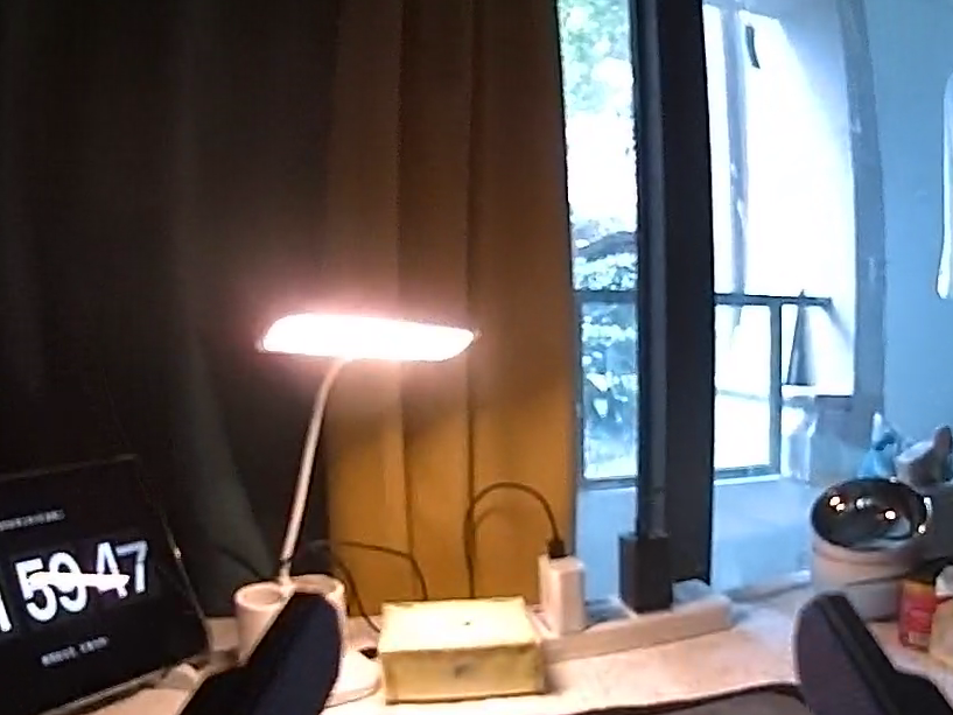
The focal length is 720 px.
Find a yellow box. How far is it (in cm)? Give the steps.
Position in the image: (440, 651)
Opposite edges: (378, 653), (540, 646)
Size in pixels = sqrt((540 - 378)**2 + (653 - 646)**2) = 162 px
Real size ~ 12.0 cm
Distance = focal length * real size / size in pixels = 720 * 12.0 / 162 = 53.3 cm
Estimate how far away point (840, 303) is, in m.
2.32
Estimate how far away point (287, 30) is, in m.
0.55
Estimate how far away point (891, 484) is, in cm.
65.3
